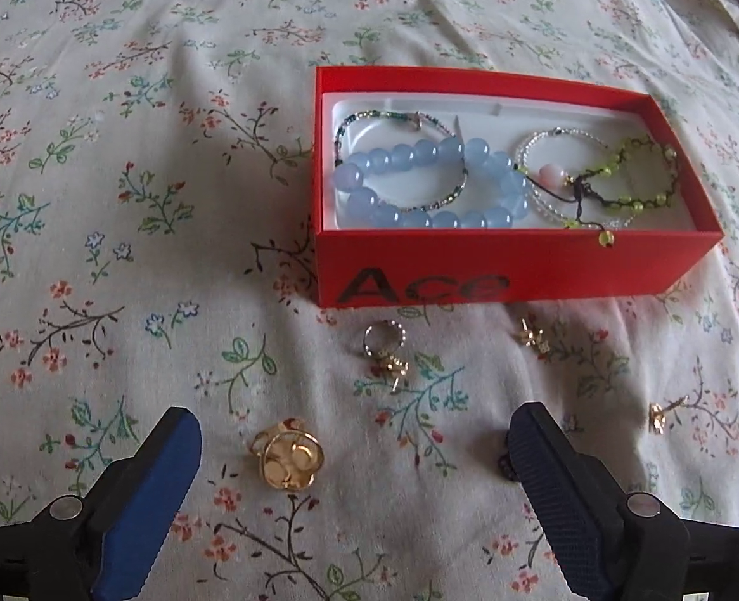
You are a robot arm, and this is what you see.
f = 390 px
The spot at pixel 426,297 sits 199 millimetres from the camera.
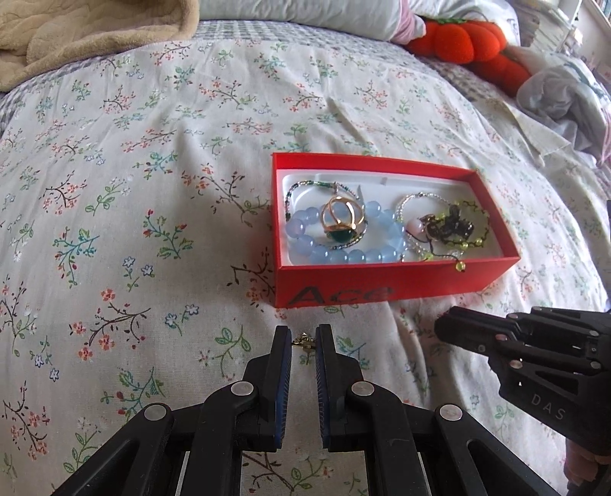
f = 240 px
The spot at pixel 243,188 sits 234 millimetres from the camera.
